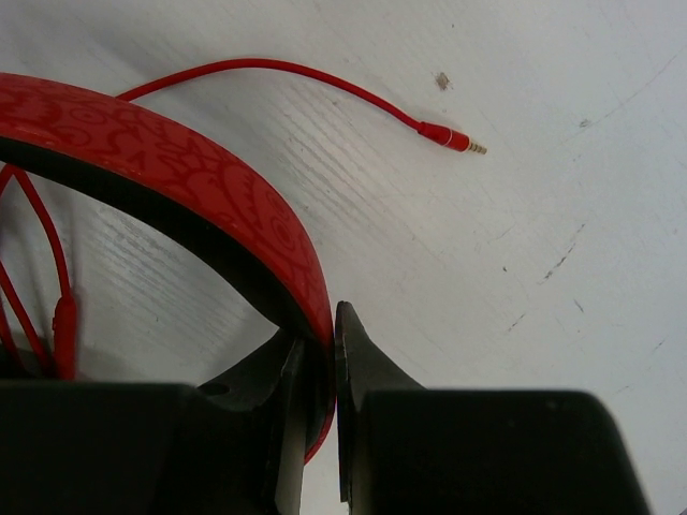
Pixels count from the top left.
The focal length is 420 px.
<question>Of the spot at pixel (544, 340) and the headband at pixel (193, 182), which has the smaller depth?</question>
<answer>The headband at pixel (193, 182).</answer>
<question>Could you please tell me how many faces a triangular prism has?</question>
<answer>A triangular prism has five faces.</answer>
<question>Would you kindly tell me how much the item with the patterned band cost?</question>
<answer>Can't tell from the photo</answer>
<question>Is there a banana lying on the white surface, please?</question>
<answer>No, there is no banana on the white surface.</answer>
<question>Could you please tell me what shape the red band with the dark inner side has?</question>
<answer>A curved arc</answer>
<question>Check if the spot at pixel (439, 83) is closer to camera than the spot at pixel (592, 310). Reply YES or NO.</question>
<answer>YES.</answer>
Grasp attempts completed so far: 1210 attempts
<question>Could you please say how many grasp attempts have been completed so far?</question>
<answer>So far, 1210 grasp attempts have been completed.</answer>
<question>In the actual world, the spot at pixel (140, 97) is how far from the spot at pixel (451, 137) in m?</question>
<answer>About 0.119m.</answer>
